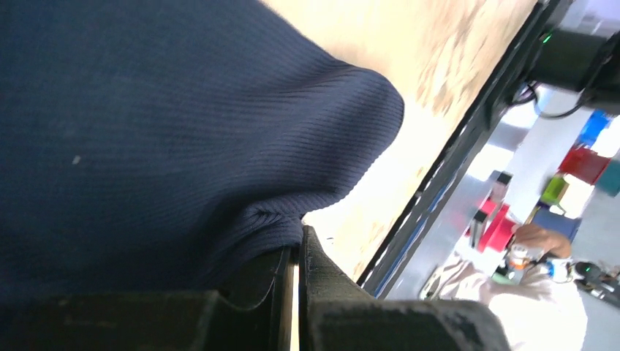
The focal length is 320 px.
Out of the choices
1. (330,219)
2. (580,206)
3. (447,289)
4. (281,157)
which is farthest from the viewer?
(580,206)

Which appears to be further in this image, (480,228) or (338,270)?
(480,228)

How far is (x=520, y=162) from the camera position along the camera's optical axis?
218.9cm

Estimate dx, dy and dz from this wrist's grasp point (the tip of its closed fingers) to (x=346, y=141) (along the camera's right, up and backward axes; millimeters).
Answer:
(21, 39, 17)

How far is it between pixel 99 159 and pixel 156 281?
0.048m

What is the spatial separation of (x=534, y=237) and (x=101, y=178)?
111.2cm

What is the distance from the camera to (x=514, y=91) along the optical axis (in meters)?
0.375

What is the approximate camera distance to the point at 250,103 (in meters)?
0.099

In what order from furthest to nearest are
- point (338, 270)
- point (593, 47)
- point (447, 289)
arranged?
point (447, 289), point (593, 47), point (338, 270)

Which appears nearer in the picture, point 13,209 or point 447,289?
point 13,209

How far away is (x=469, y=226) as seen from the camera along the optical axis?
2.608 ft

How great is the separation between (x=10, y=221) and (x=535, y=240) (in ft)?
3.698

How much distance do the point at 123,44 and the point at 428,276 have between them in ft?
2.232

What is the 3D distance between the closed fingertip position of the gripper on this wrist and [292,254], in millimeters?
42

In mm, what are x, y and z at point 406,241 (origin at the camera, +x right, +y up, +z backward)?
(109, -77, -373)

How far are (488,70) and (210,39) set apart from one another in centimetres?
31.5

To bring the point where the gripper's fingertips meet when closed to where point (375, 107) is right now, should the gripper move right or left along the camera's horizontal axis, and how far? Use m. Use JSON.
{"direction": "right", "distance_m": 0.033}

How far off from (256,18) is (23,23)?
0.052m

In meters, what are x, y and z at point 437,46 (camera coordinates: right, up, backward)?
(0.078, 0.082, -0.198)

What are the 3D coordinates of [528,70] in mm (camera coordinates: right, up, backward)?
(250, 124, -364)

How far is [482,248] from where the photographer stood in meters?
1.003

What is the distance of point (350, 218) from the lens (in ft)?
0.730

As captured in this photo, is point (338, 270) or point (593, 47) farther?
point (593, 47)

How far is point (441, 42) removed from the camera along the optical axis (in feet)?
0.658

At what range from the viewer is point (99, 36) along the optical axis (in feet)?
0.214

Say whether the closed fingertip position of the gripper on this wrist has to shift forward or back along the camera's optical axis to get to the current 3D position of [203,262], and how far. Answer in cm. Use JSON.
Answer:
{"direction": "back", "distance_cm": 4.0}

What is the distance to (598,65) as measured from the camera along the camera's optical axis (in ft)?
1.059
